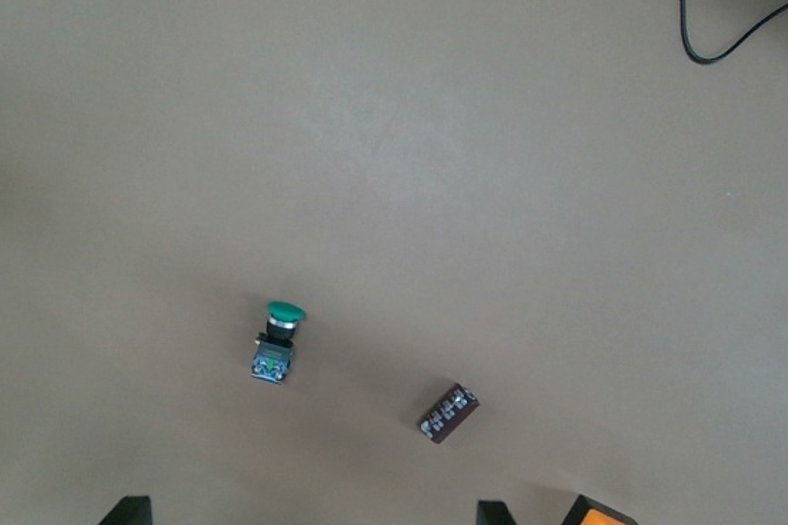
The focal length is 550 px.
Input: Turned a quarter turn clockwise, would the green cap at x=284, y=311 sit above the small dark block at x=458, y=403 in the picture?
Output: Yes.
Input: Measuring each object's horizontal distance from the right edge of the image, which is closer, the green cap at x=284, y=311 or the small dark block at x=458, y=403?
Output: The small dark block.
